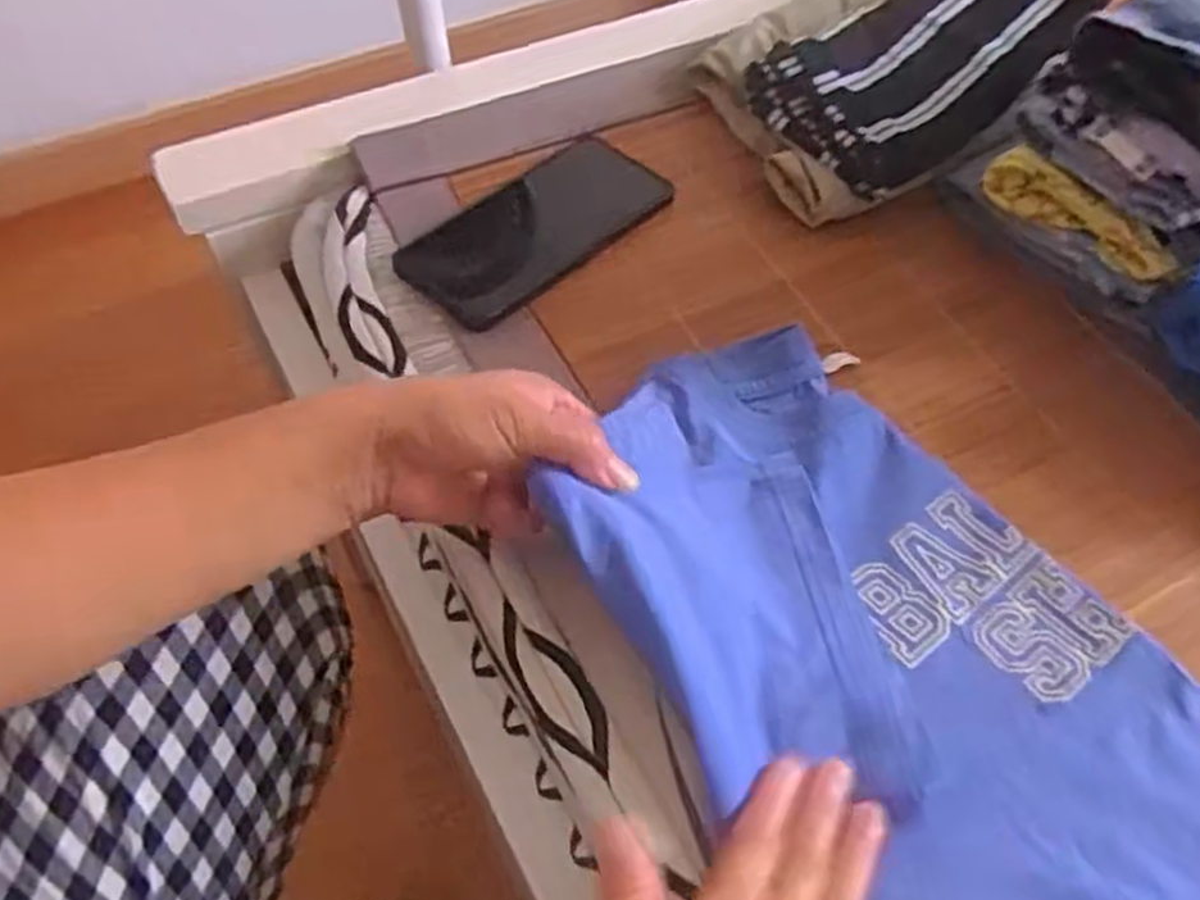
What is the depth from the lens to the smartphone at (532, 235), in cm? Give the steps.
Edge pixels: (427, 301), (641, 162)
Physical size across the line of sight ≈ 15.4 cm
Apparent size = √((641 − 427)² + (301 − 162)²) = 255 px
Focal length ≈ 990 px
Distance = focal length × physical size / apparent size = 990 × 15.4 / 255 = 59.8 cm
